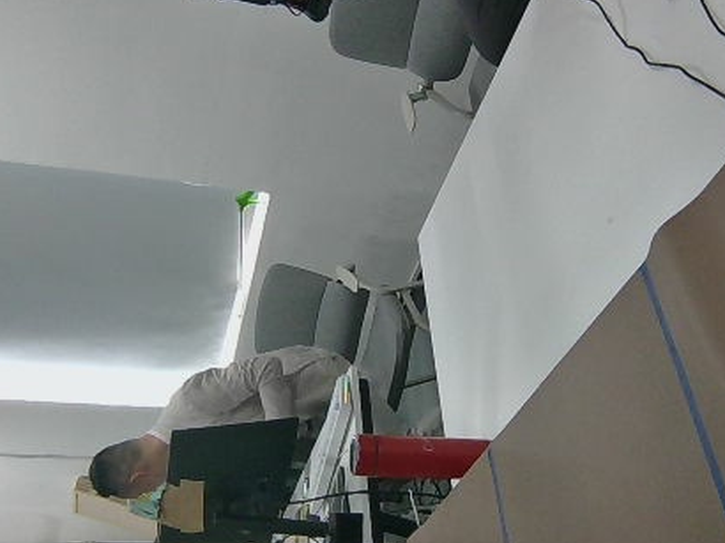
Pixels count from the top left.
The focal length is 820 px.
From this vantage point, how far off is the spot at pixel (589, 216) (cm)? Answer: 107.8 cm
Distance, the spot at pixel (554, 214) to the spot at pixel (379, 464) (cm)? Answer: 45.8 cm
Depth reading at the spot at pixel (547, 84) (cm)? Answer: 123.7 cm
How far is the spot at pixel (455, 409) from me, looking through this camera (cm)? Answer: 147.7 cm
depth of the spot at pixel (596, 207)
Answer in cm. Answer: 105.9 cm
